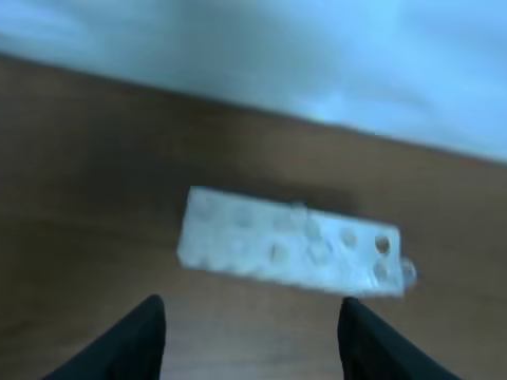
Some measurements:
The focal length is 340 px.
Q: Where is the rack located at [287, 251] left-right relative to the gripper fingers, and how far, in centimetres?
A: 2.5cm right.
Q: How far forward must the end effector still travel before its fingertips draw even with the rack located at [287, 251], in centimetres?
A: 15.2cm.
